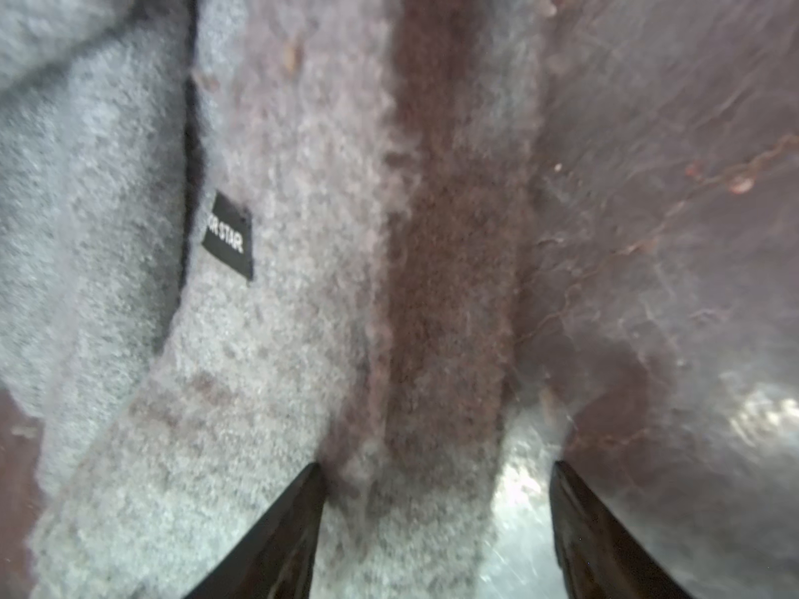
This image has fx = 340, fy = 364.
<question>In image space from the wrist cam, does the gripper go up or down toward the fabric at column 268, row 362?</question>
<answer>Up</answer>
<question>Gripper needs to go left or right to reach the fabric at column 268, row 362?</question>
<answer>Left</answer>
